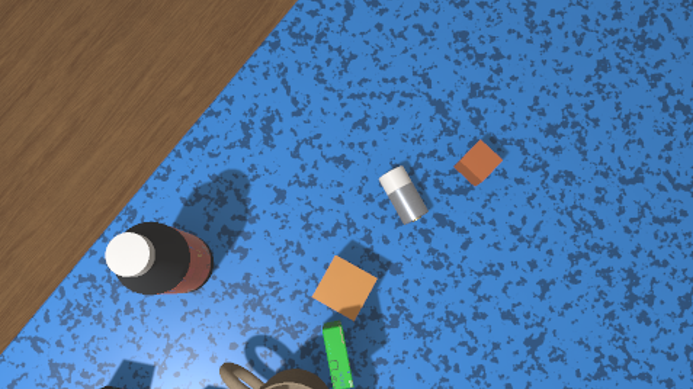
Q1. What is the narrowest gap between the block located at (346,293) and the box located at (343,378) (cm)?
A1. 0.6

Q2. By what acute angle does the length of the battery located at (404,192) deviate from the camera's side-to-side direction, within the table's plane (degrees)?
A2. 61

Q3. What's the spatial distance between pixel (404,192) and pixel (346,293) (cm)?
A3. 10.8

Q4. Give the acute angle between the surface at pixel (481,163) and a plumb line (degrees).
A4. 90

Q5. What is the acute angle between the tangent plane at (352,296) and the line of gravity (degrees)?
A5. 90

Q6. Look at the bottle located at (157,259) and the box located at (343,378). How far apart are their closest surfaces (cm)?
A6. 11.5

